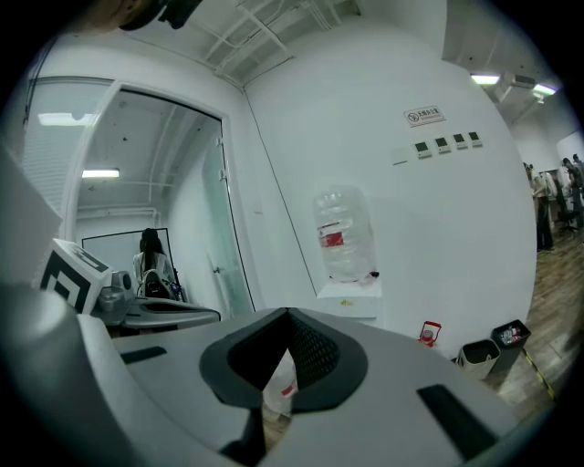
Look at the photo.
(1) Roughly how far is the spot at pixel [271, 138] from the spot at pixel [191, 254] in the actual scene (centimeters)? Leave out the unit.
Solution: 206.7
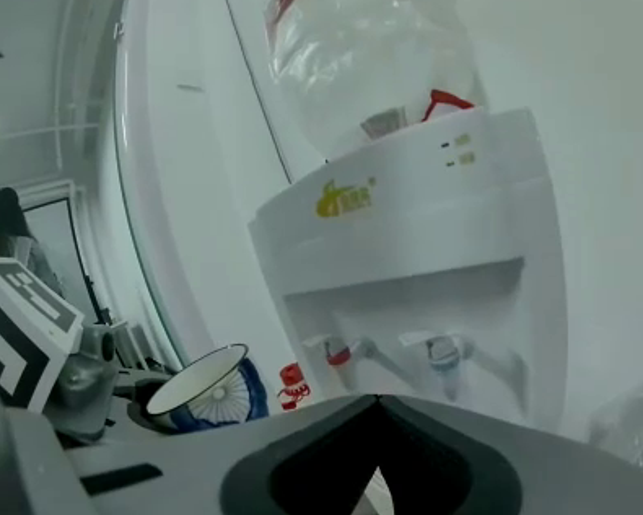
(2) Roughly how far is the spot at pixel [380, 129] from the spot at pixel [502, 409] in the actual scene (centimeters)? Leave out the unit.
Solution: 31.4
